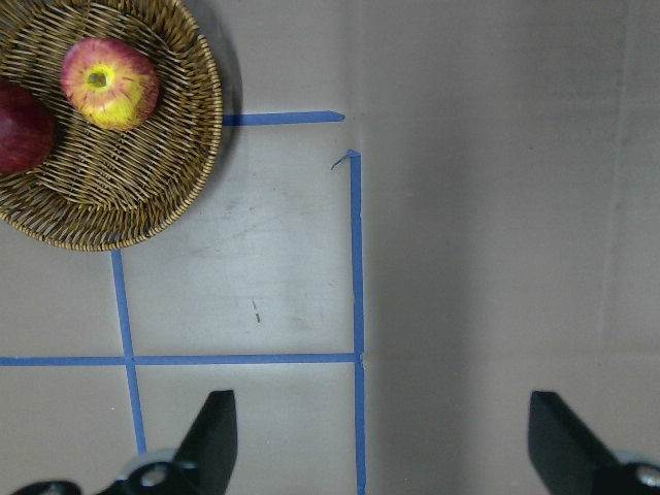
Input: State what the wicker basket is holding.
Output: There are apples in the wicker basket.
Input: Tell me the distance between the camera and the apple seen at (109,84). Use a full sentence.
Output: The apple seen at (109,84) lies at roughly 14 in from the camera.
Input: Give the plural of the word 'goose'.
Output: Geese.
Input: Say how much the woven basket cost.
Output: Can't tell from the photo.
Input: From the camera, how far is the basket seen at (133,196)? Use a full sentence.
Output: The estimated depth of the basket seen at (133,196) from the camera is 18 in.
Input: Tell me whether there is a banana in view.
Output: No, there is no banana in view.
Input: Distance of pixel (96,102) from the lens? Use a full sentence.
Output: Looking through the camera, pixel (96,102) is about 14 in away.
